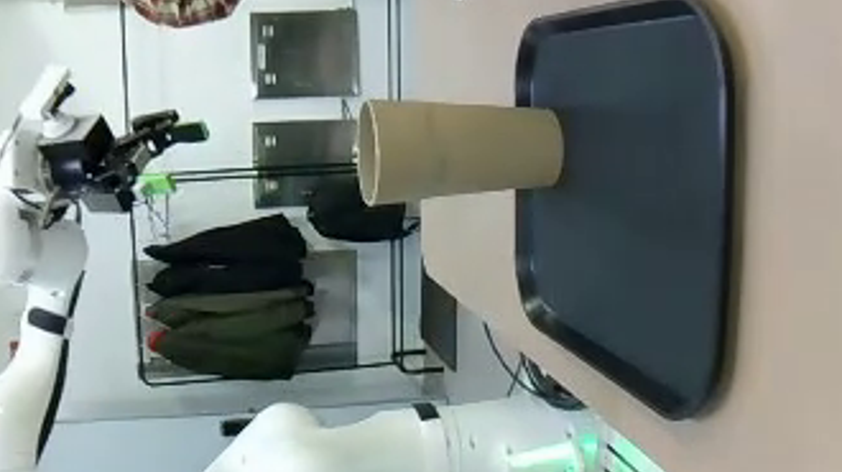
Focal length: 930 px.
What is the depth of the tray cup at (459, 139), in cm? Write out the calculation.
True size ~ 6.9 cm
Edges: (459, 105), (459, 195)
Size in the image = 195 - 105 = 90 px
Distance from the camera = focal length * true size / size in the image = 930 * 6.9 / 90 = 71.3 cm
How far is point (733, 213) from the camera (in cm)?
50.5
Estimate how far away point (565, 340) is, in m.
0.741
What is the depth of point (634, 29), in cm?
58.2
